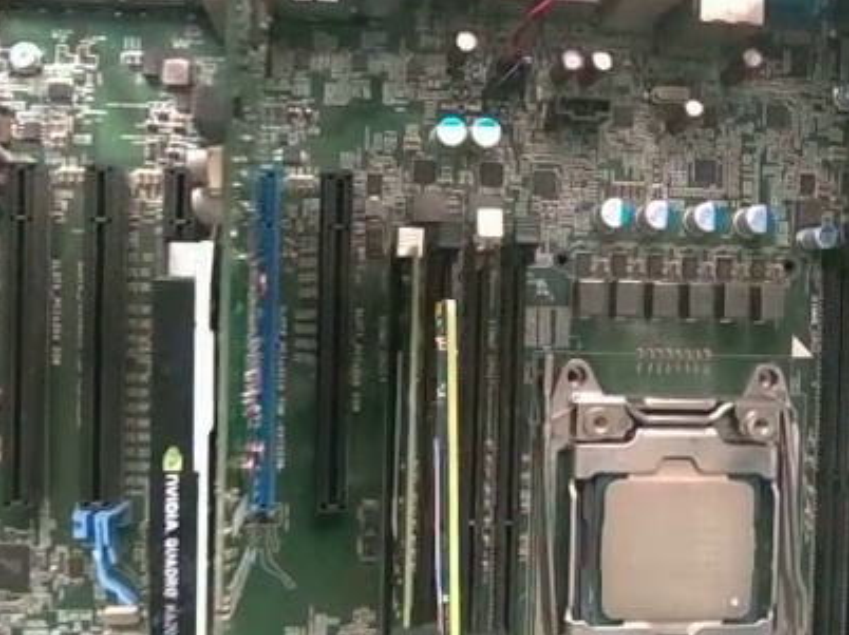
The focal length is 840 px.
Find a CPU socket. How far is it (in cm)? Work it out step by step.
Pixel: (668, 534)
Edge pixels: (532, 534), (798, 543)
Size in the image = sqrt((798 - 532)^2 + (543 - 534)^2) = 266 px
Actual size ≈ 7.7 cm
Distance = focal length * actual size / size in the image = 840 * 7.7 / 266 = 24.3 cm
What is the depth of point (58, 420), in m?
0.224
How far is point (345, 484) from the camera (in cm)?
22.8
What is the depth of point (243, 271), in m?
0.175
